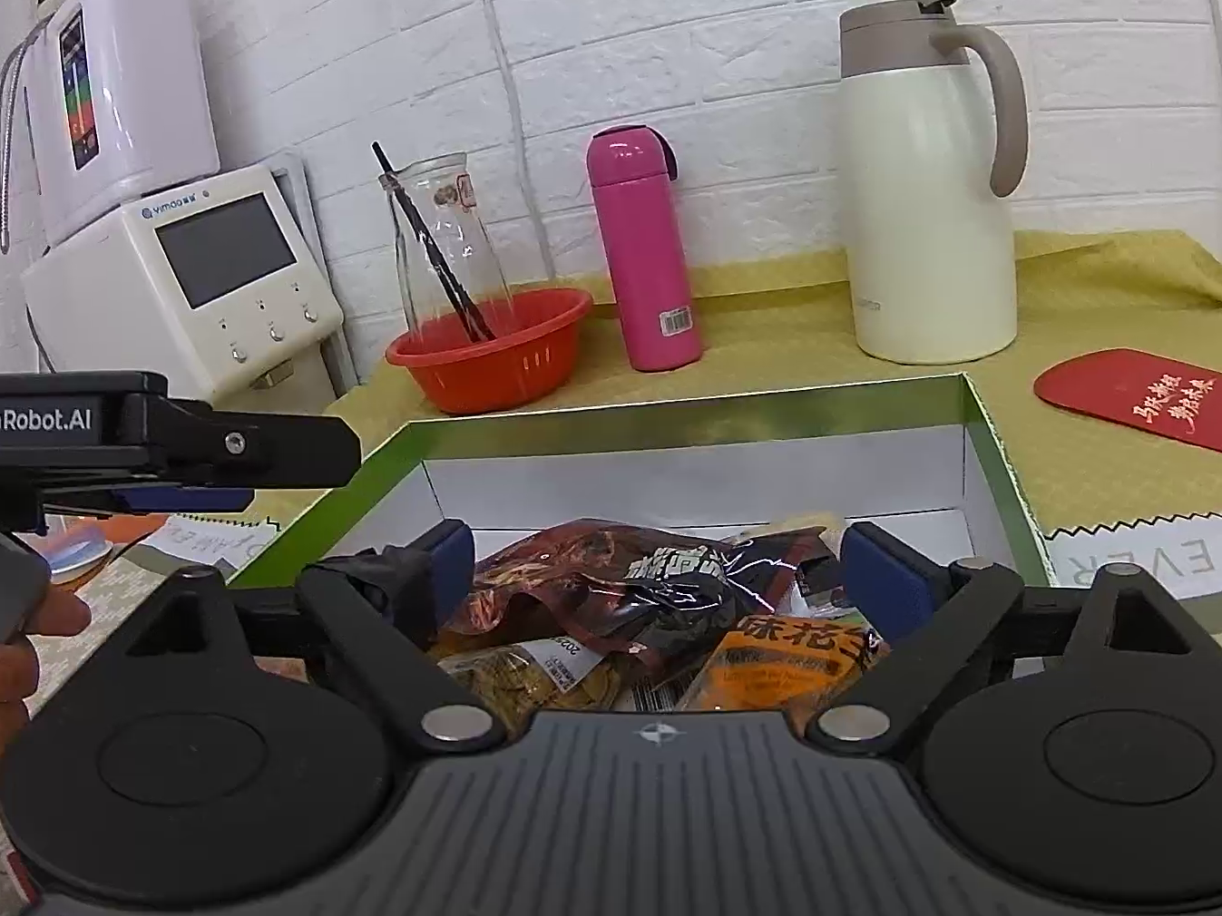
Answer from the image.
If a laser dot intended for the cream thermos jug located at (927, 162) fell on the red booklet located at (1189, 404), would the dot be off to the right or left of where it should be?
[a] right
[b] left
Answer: a
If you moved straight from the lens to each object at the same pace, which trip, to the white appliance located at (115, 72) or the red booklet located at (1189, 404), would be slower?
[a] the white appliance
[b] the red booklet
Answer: a
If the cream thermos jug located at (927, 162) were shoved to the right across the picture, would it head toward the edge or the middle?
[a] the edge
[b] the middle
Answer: a
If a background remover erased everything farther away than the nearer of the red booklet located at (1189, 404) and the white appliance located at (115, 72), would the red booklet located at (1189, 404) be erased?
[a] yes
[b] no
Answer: b
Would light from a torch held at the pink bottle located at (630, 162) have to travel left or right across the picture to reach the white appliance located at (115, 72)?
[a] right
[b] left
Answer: b
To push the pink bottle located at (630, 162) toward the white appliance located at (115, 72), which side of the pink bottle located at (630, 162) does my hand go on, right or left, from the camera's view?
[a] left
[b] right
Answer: b
